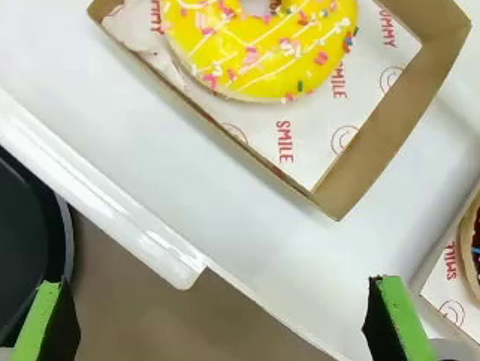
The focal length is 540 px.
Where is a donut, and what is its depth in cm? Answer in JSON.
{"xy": [274, 56], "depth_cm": 23.0}
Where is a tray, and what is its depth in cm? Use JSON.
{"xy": [11, 42], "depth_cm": 23.5}
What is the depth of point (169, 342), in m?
0.24
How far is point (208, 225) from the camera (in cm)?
24.5
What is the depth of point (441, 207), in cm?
27.7
